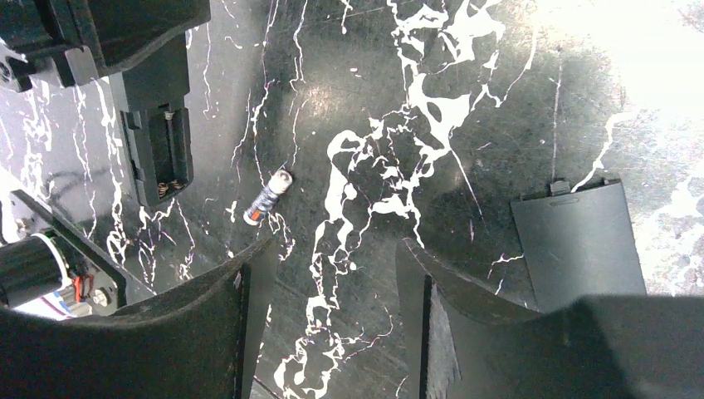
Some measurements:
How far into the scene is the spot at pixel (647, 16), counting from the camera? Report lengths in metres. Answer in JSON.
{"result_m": 0.11}
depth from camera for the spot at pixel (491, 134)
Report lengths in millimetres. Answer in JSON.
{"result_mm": 146}
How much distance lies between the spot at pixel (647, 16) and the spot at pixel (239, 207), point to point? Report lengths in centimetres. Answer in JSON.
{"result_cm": 21}
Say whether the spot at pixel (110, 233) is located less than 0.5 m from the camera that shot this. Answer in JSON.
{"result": true}
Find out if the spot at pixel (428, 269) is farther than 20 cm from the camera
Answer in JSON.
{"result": false}
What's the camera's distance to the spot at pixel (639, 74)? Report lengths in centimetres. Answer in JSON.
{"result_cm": 12}
